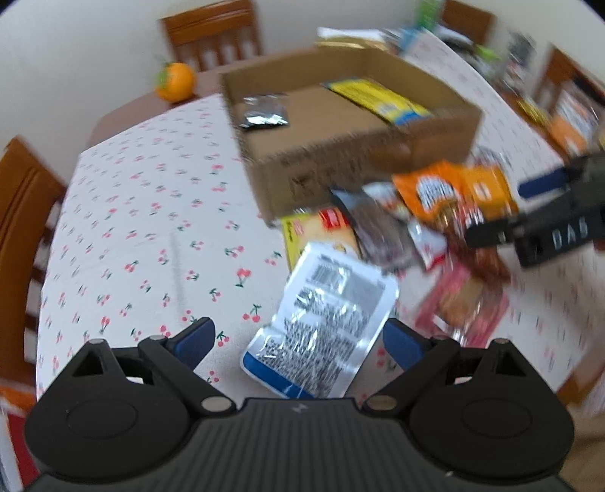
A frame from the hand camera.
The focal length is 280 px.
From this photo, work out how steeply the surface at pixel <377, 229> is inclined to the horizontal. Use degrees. 5
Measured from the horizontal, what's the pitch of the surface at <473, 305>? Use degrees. 2
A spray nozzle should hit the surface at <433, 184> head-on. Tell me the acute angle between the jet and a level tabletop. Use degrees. 84
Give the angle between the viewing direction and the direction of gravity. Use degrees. 34
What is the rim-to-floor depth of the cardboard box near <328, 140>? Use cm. 6
